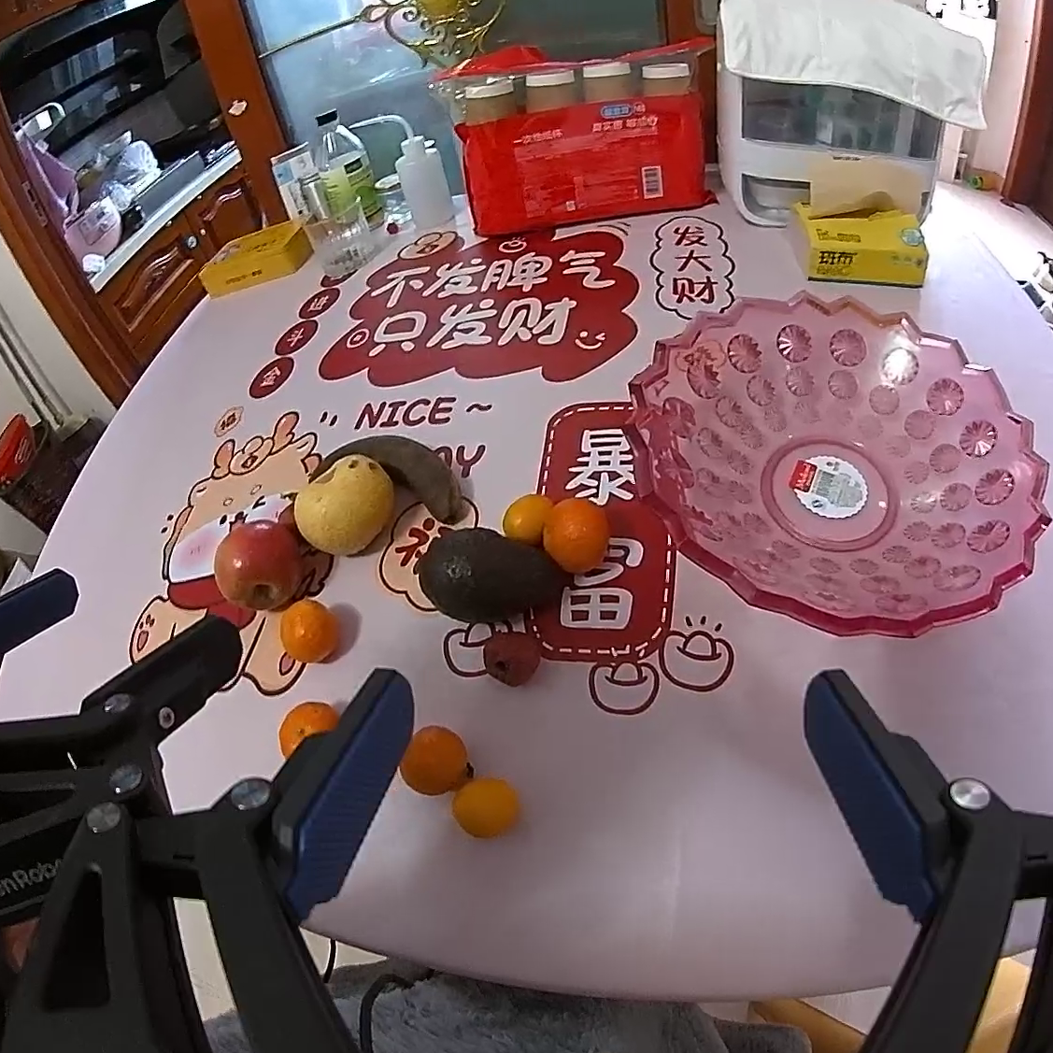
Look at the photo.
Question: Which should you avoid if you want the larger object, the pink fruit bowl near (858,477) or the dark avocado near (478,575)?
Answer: The dark avocado.

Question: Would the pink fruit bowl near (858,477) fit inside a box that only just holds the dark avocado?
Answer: No.

